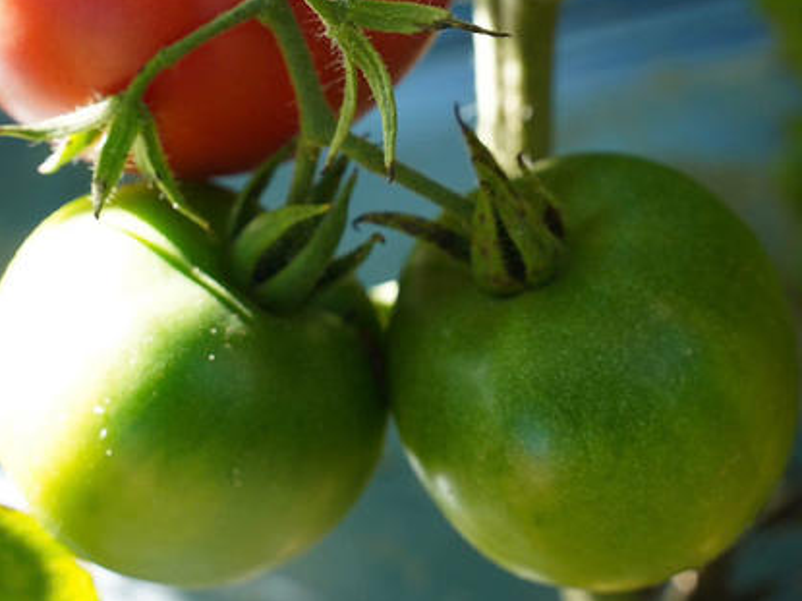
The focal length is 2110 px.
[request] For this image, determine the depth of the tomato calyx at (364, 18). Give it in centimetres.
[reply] 28.1
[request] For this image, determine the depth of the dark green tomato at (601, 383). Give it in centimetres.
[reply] 31.4
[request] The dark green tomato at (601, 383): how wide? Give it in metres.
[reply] 0.065
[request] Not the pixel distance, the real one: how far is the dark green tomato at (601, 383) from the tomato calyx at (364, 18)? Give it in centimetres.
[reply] 7.2
